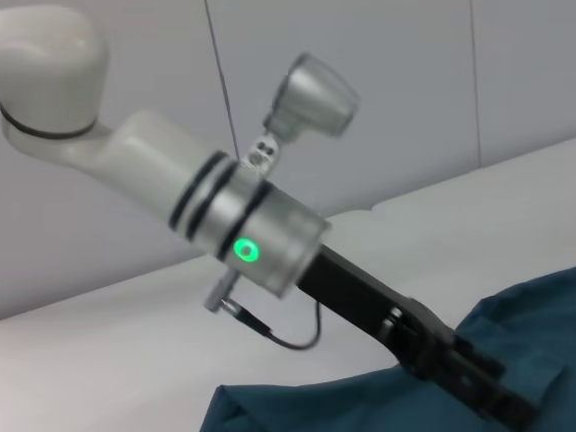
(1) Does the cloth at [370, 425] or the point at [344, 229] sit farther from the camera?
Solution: the point at [344, 229]
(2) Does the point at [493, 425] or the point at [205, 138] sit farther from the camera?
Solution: the point at [205, 138]
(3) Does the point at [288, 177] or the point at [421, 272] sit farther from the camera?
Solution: the point at [288, 177]
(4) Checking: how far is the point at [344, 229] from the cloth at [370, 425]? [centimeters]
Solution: 39.0 cm
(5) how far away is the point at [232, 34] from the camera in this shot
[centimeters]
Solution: 75.0 cm
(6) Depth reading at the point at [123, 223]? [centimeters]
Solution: 79.3 cm
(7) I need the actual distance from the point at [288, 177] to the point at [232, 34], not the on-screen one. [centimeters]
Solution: 20.6 cm
